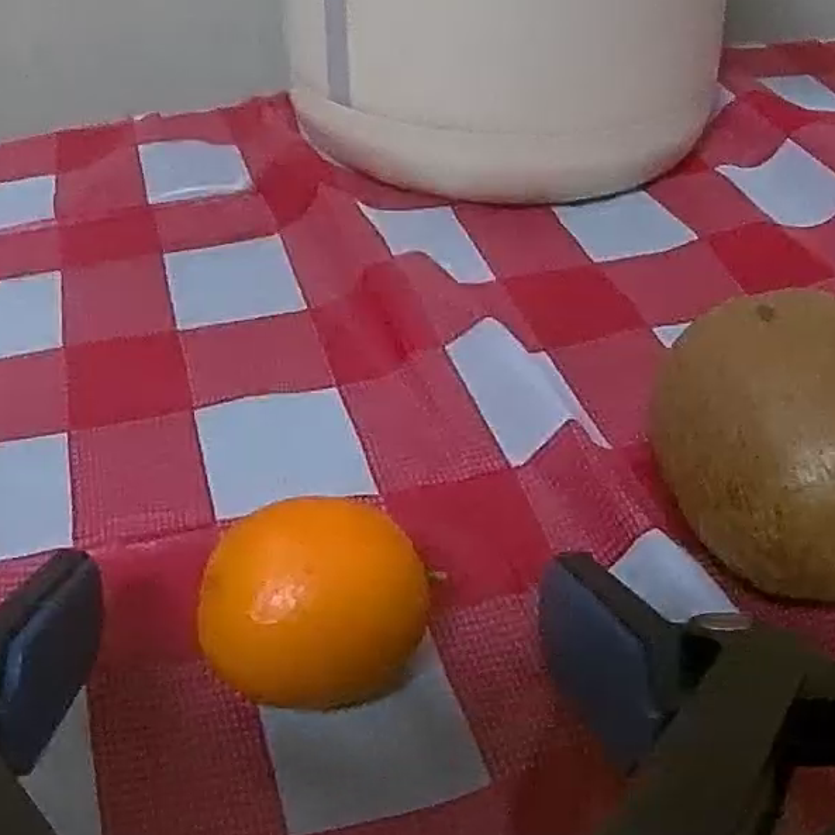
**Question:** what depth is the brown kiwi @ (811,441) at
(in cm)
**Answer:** I'd say 14.3 cm.

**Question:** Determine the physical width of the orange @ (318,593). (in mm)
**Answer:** It's about 32 mm across.

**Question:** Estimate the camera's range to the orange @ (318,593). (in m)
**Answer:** The depth is 0.137 m.

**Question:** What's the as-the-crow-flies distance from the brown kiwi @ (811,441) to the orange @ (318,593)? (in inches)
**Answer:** Estimated: 3.0 in.

